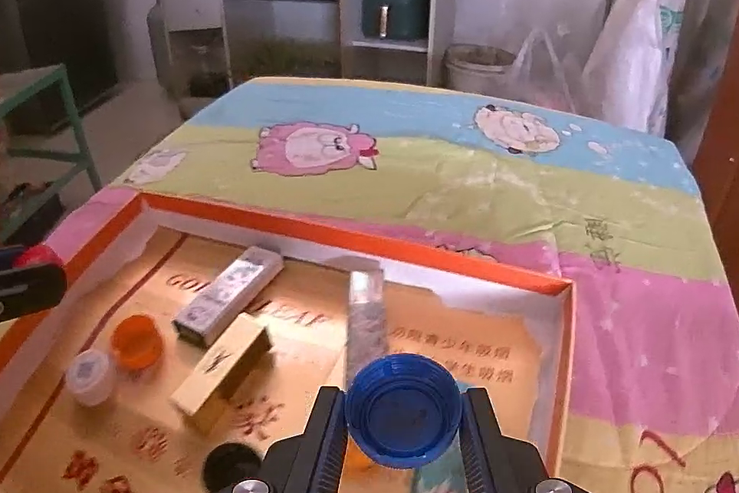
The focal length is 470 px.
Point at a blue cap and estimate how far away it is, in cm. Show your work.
Position in the image: (405, 402)
Edge pixels: (403, 353), (403, 468)
Apparent span = 468 - 353 = 115 px
Actual span ≈ 3.0 cm
Distance = focal length · actual span / apparent span = 470 · 3.0 / 115 = 12.3 cm
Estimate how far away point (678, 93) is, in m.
1.25
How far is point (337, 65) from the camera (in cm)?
165.9
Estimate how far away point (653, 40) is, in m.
1.02
